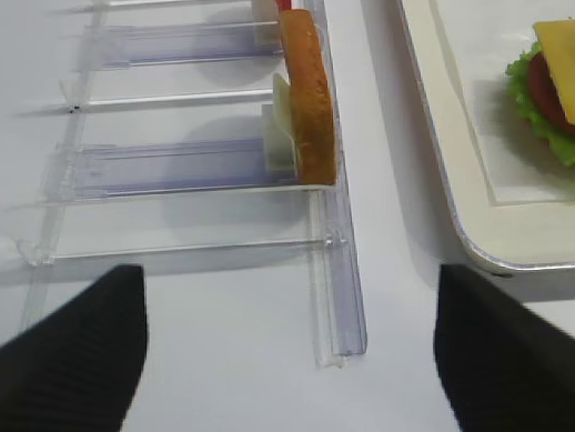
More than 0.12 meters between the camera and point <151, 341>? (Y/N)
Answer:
Y.
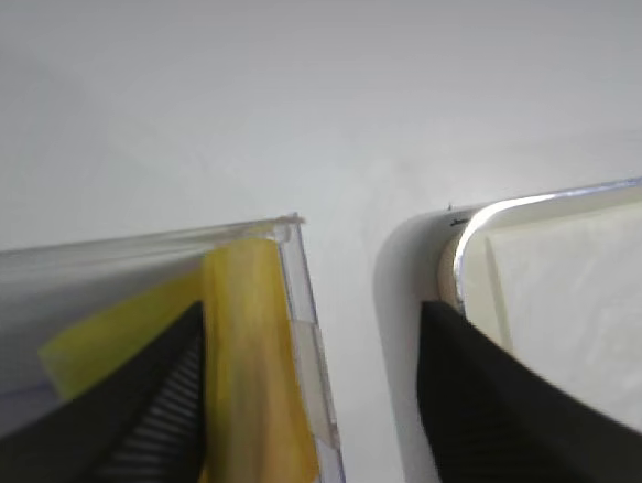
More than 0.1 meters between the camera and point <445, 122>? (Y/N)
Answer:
Y.
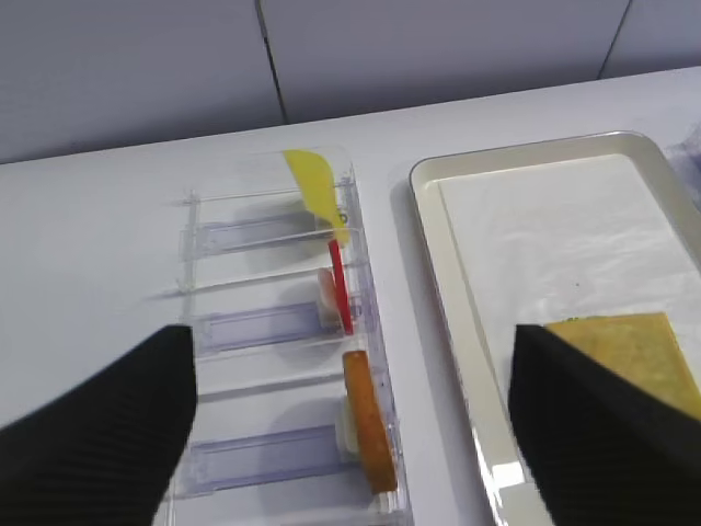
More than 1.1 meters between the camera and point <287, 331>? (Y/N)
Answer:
N.
